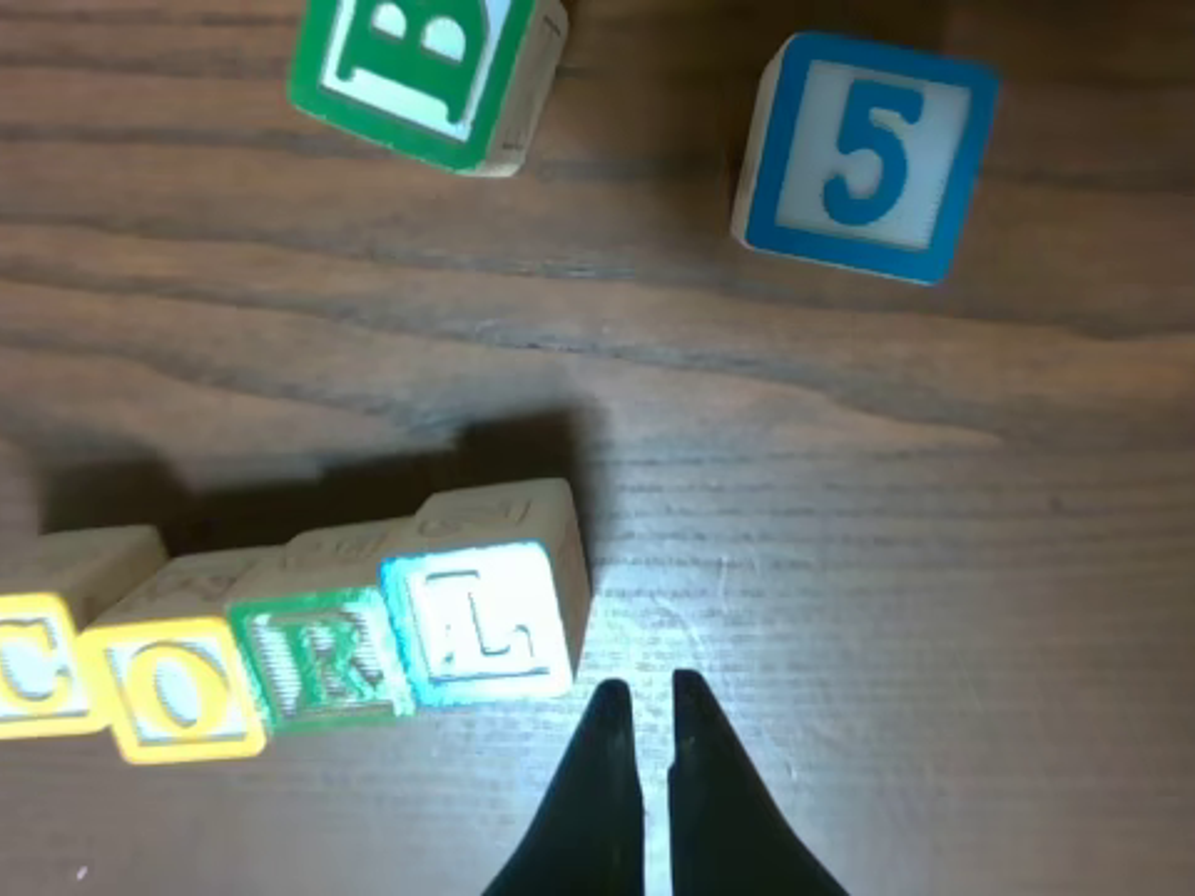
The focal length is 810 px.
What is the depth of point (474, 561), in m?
0.136
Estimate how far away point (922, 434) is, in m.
0.156
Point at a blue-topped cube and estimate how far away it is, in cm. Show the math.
Pixel: (875, 110)
Opposite edges: (753, 133), (974, 179)
Span in pixels = sqrt((974 - 753)^2 + (179 - 133)^2) = 226 px
True span: about 3.2 cm
Distance from the camera = focal length * true span / span in pixels = 810 * 3.2 / 226 = 11.5 cm
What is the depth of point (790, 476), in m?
0.160
